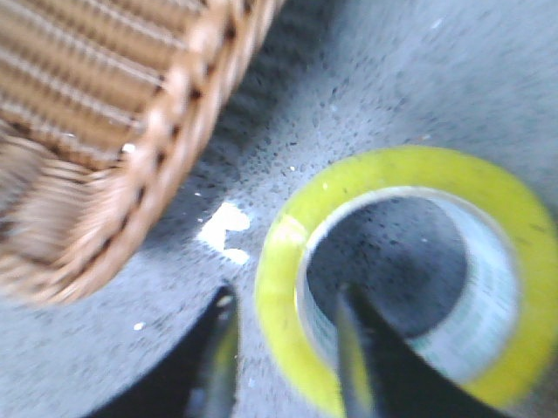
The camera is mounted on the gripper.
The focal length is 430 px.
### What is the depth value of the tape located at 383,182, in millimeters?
Roughly 155mm.

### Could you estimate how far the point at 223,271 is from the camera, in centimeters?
21.2cm or so.

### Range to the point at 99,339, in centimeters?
Estimated at 22.1cm.

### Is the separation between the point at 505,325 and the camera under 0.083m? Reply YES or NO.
NO

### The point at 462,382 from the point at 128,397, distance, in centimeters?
I'd say 13.9cm.

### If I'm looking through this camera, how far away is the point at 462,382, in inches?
I'd estimate 6.5in.

